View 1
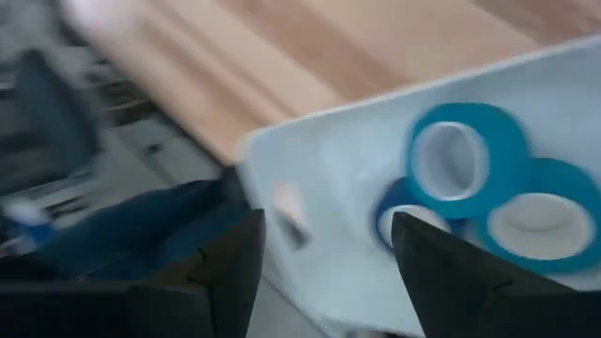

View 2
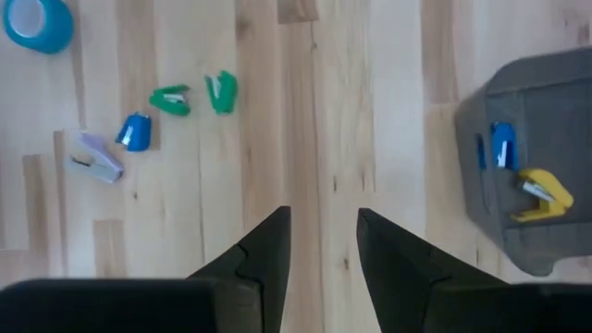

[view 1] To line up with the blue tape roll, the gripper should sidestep right.
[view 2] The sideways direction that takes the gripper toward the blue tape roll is left.
